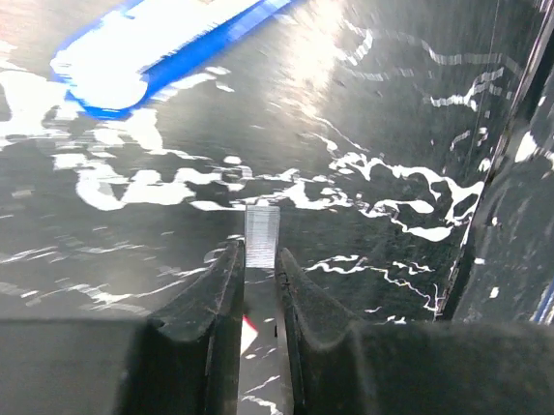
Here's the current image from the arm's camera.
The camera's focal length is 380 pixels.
what is distance of pixel (403, 233) to the camera
Measure in cm. Roughly is fine. 22 cm
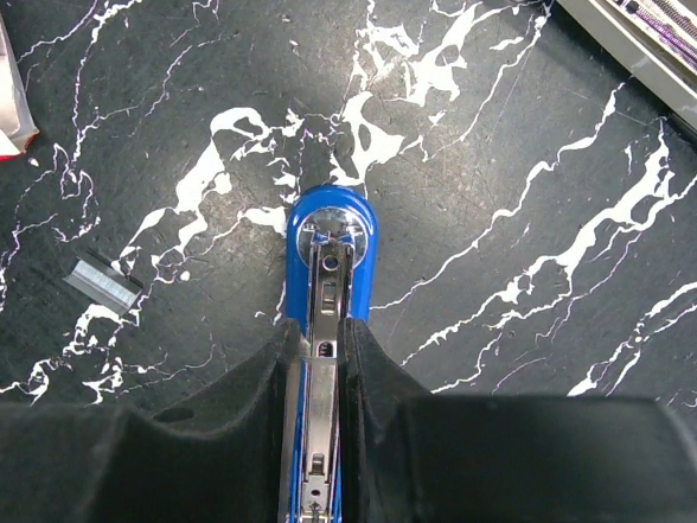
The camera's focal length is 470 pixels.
what is distance of pixel (466, 118) to the camera
Measure in cm. Roughly is fine. 18 cm
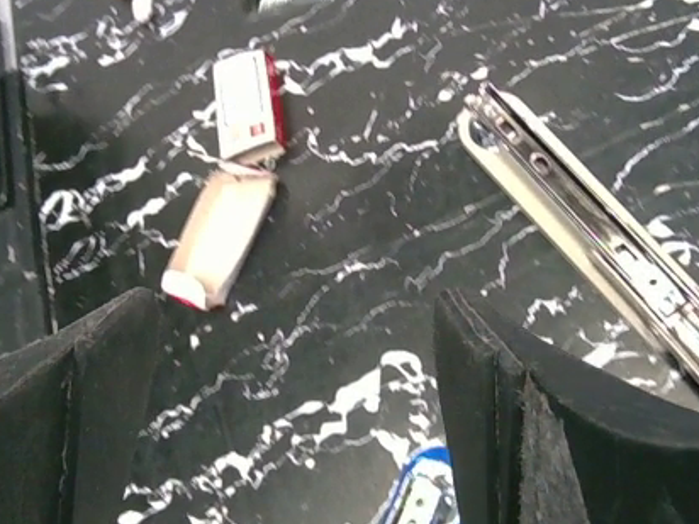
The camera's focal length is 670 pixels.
what is distance of pixel (216, 329) to the camera
Measure in cm. Roughly is fine. 38 cm
